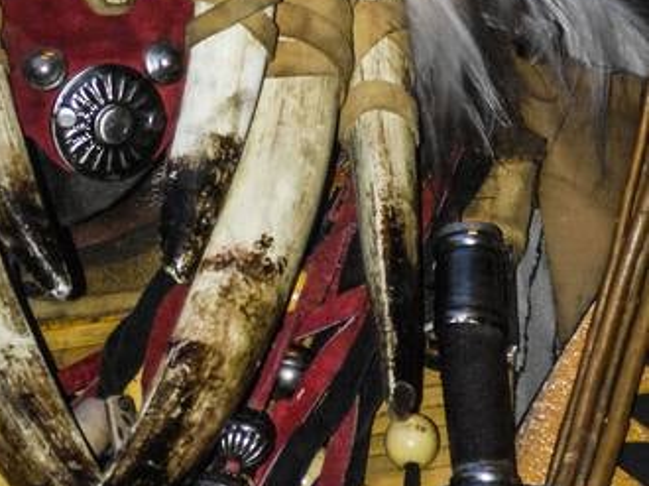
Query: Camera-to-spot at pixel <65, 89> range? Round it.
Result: 1.2 m
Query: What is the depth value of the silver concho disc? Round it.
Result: 1.2 m
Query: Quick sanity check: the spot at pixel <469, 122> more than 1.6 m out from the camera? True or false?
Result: False
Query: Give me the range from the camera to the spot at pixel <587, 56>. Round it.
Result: 1.3 m
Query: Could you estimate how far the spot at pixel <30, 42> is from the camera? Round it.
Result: 1.2 m
